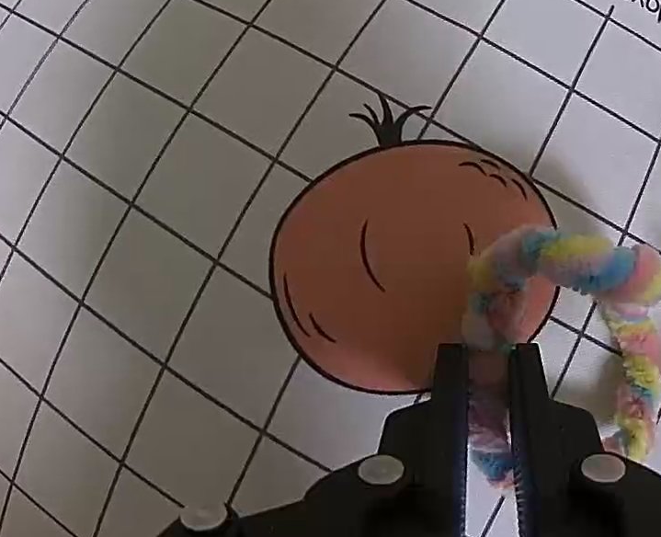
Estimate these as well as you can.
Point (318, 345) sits 0.13 meters from the camera.
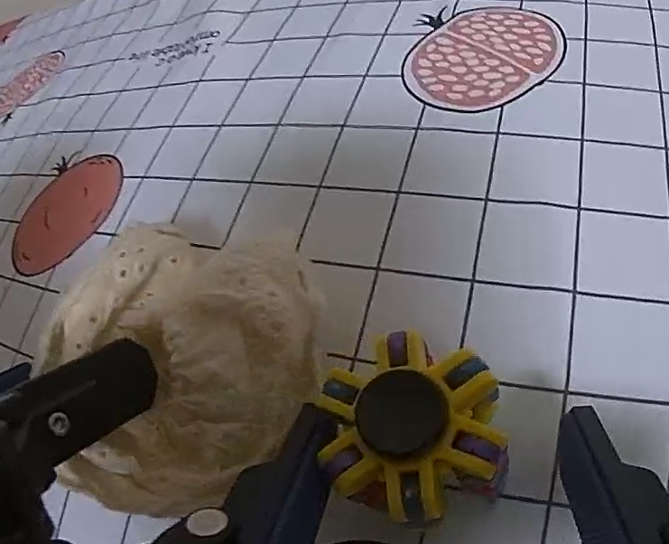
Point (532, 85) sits 0.18 meters from the camera.
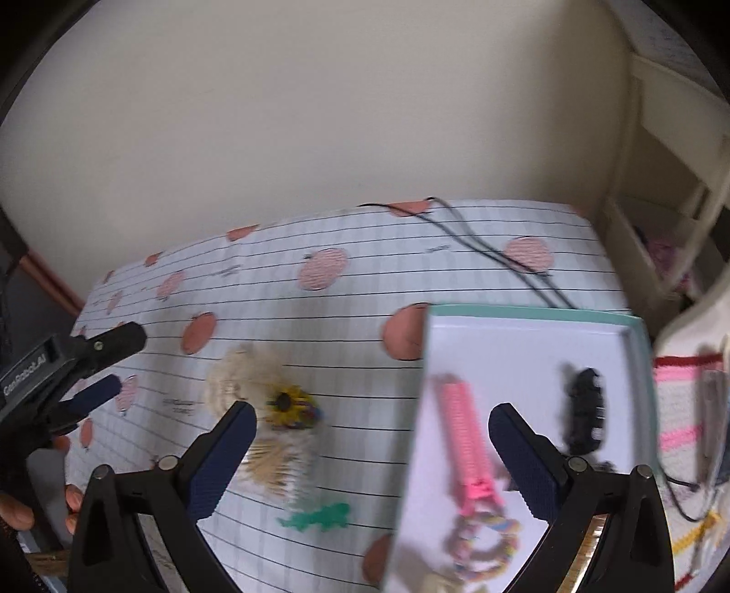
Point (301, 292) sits 0.34 meters from the camera.
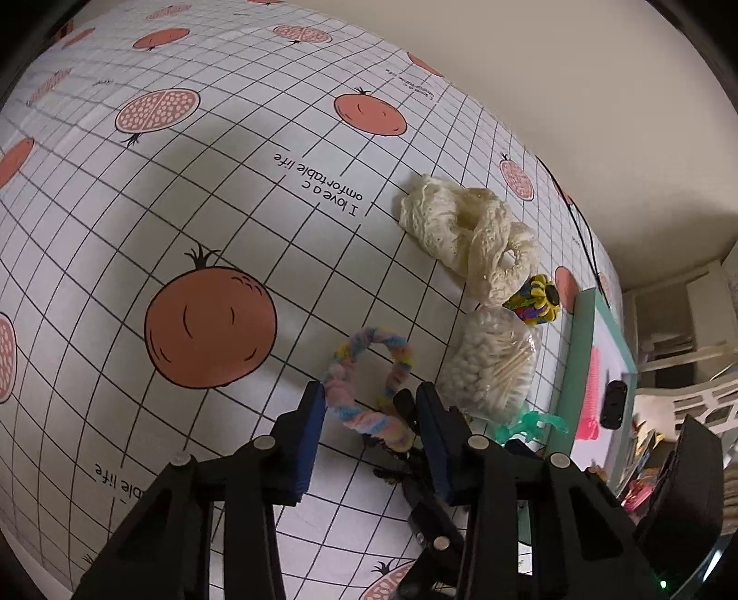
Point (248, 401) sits 0.12 meters from the camera.
